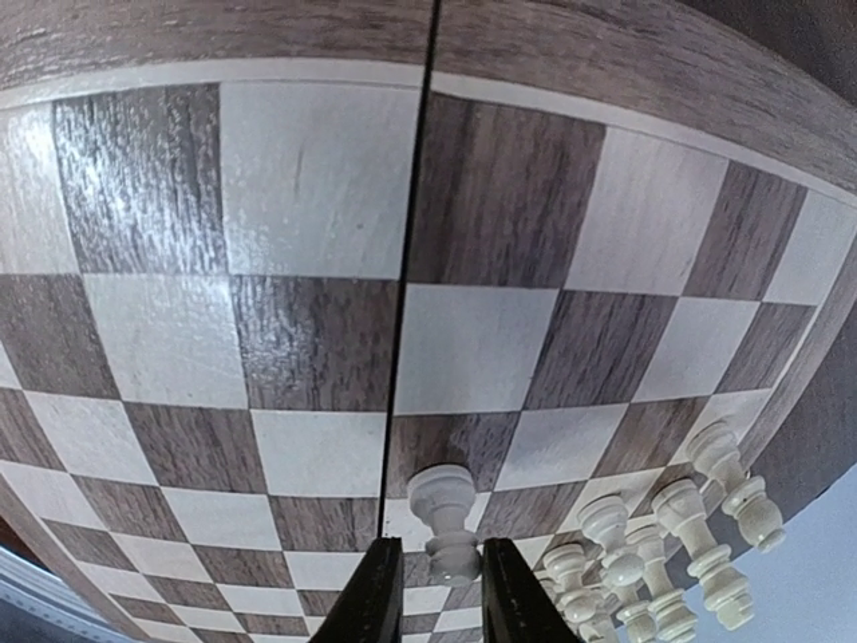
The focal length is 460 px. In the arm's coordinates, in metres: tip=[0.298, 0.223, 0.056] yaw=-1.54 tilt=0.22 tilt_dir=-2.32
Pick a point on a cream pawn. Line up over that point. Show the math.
Cream pawn: at (442, 507)
Where the gripper would land: (442, 561)
Error right in the image: about 0.001 m
Error up in the image: about 0.008 m
Image right, in the arm's axes = (cos(yaw), sin(yaw)) = (cos(-1.54), sin(-1.54)) = (0.031, -1.000)
Image up, in the arm's axes = (-sin(yaw), cos(yaw)) = (1.000, 0.031)
Move = error right * image right + error up * image up = 0.001 * (0.031, -1.000) + 0.008 * (1.000, 0.031) = (0.008, -0.001) m
Target = tip + move = (0.298, 0.223) + (0.008, -0.001) = (0.306, 0.222) m
Distance to move = sqrt(0.008^2 + (-0.001)^2) = 0.008 m
Lined up to begin with (within 0.02 m)? 0.008 < 0.02, so yes
